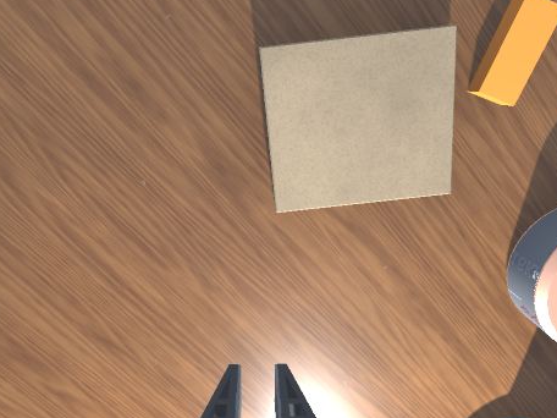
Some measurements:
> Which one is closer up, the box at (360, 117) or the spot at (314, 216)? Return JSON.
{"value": "box at (360, 117)"}
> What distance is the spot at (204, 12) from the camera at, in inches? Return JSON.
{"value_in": 8.2}
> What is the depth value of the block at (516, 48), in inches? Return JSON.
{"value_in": 8.3}
